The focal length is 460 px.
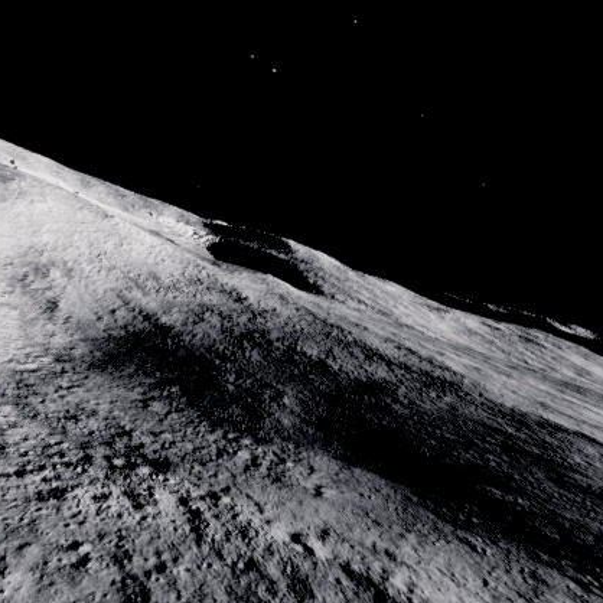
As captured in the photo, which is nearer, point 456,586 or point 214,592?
point 214,592

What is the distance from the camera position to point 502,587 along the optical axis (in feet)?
67.7

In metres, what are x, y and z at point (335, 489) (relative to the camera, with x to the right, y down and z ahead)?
(1.97, 11.27, 29.38)

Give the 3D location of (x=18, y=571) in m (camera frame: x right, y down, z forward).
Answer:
(-7.07, 6.66, 11.89)

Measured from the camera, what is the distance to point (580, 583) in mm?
23038

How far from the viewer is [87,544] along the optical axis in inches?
568

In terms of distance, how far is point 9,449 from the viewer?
67.4ft

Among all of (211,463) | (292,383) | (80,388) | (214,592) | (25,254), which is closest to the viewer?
(214,592)

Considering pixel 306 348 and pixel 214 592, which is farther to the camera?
pixel 306 348

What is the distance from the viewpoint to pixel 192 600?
43.5ft

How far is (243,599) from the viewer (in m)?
14.2

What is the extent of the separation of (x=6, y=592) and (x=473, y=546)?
21.4 m

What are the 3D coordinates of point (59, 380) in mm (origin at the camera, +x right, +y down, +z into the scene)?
(-20713, 6592, 39411)

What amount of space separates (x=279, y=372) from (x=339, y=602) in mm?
43895

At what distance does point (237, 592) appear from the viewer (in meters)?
14.5

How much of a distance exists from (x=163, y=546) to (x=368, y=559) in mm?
8699

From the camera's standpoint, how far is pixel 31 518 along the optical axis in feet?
48.7

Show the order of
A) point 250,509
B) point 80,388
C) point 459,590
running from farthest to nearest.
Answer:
point 80,388, point 250,509, point 459,590

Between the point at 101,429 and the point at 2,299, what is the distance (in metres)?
35.2

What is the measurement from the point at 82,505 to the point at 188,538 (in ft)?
13.1

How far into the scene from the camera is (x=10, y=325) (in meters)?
48.9

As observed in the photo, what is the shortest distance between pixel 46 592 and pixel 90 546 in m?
2.94

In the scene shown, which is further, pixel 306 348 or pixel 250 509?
pixel 306 348
